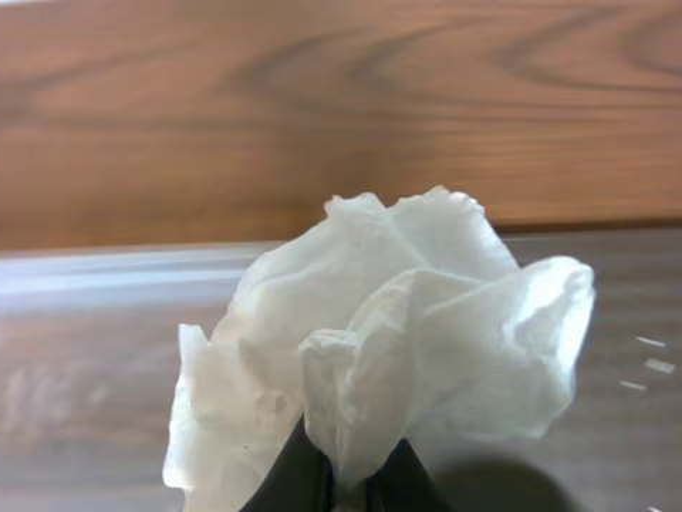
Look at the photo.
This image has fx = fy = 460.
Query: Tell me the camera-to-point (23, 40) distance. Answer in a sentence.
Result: Point (23, 40) sits 37.3 centimetres from the camera.
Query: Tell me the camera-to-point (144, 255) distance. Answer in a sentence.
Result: Point (144, 255) sits 32.3 centimetres from the camera.
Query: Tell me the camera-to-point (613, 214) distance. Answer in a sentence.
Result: Point (613, 214) sits 31.3 centimetres from the camera.
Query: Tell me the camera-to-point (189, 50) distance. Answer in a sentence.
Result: Point (189, 50) sits 36.2 centimetres from the camera.
